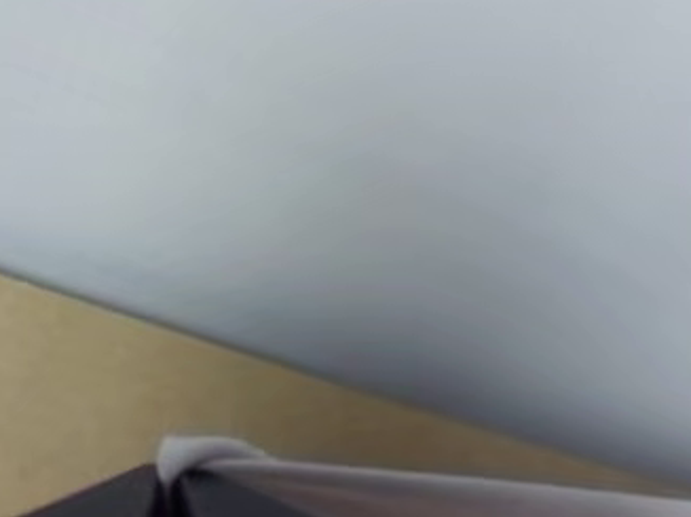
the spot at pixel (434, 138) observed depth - 0.265 m
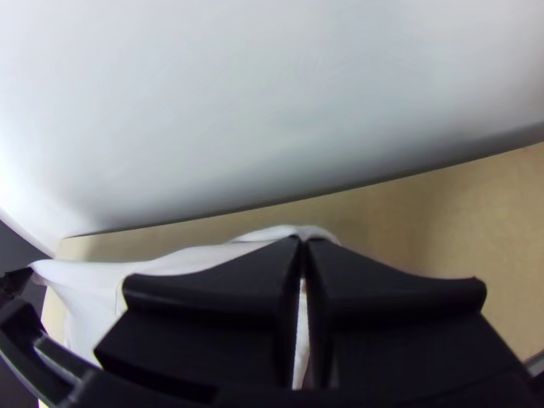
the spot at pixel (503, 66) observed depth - 0.141 m
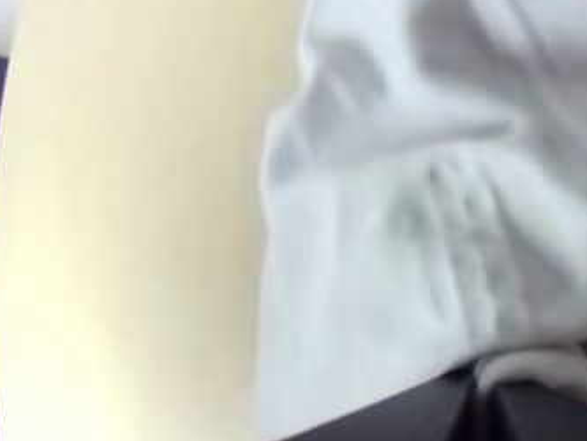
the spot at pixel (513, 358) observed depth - 0.096 m
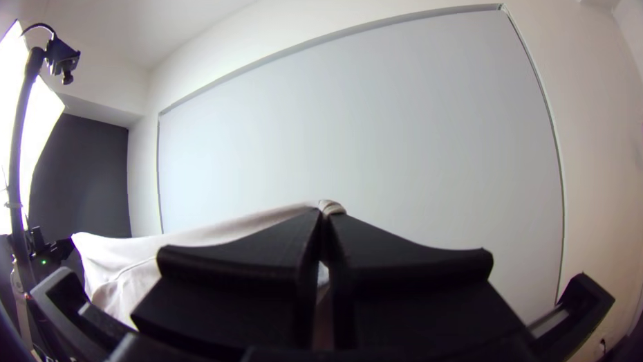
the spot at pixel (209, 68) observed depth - 1.032 m
